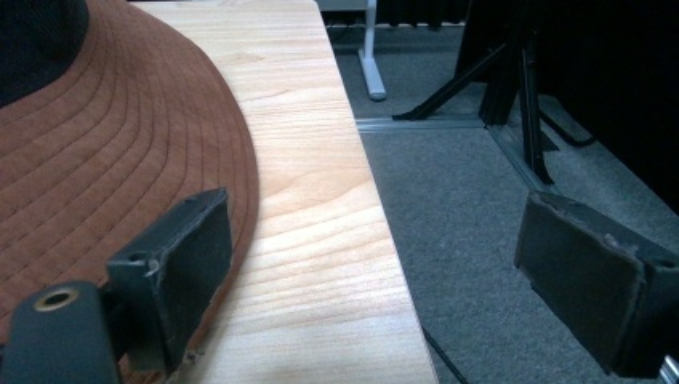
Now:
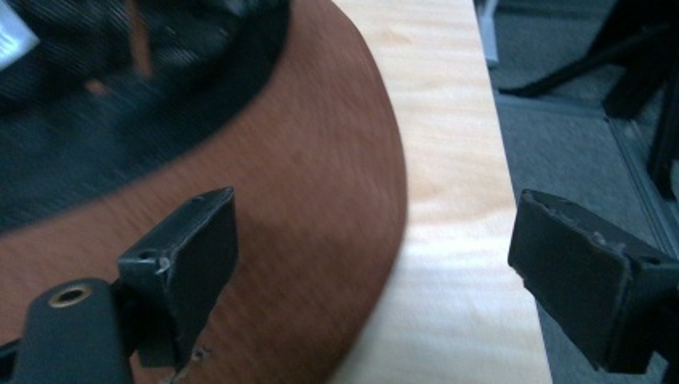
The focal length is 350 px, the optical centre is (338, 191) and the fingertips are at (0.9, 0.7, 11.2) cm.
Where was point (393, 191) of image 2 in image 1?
[241, 189]
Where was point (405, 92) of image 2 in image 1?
[259, 100]
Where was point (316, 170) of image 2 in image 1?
[130, 172]
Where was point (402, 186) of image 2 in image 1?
[253, 183]
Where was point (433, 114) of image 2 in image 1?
[289, 116]
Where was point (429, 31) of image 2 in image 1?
[281, 48]
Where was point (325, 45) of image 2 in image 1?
[157, 61]
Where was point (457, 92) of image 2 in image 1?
[313, 94]
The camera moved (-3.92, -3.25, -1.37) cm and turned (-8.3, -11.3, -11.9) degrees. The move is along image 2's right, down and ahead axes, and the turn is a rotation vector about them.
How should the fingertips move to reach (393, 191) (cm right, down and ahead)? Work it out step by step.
Match in image 1: (241, 189)
Lens distortion: small
Corrected for the turn = (241, 189) rotated by (8.3, 11.3, 11.9) degrees = (319, 126)
Shift in x = 319 - 393 = -74 px
Pixels from centre = 319 - 338 = -19 px
Depth = (focal length · move right - pixels from centre · move ahead) / shift = (350 · (-3.92) - (-19) · (-1.37)) / (-74) = (-1372 - 26.03) / (-74) = -1398.03 / (-74) = 18.9 cm
Right of the camera = (x - centre x) · depth / focal length = (393 - 338) · 18.9 / 350 = 3.0 cm
Down from the camera = (y - centre y) · depth / focal length = (191 - 191) · 18.9 / 350 = 0.0 cm
From the fingertips = (right, down, depth) - fingertips = (3.0, 0.0, 18.9) - (0.9, 0.7, 11.2) = (2.1, -0.7, 7.7) cm
Is that point where the fingertips would close? no
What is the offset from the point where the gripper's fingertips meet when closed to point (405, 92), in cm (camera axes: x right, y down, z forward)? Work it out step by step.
Match in image 1: (259, 100)
Lens distortion: small
Corrected for the turn = (259, 100) rotated by (8.3, 11.3, 11.9) degrees = (353, 38)
Shift in y = 38 - 92 = -54 px
Pixels from centre = 38 - 191 = -153 px
Depth = (focal length · move down - pixels from centre · move ahead) / shift = (350 · (-3.25) - (-153) · (-1.37)) / (-54) = (-1137.5 - 209.61) / (-54) = -1347.11 / (-54) = 24.9 cm
Right of the camera = (x - centre x) · depth / focal length = (405 - 338) · 24.9 / 350 = 4.8 cm
Down from the camera = (y - centre y) · depth / focal length = (92 - 191) · 24.9 / 350 = -7.0 cm
From the fingertips = (right, down, depth) - fingertips = (4.8, -7.0, 24.9) - (0.9, 0.7, 11.2) = (3.9, -7.7, 13.7) cm
Is that point where the fingertips would close? no
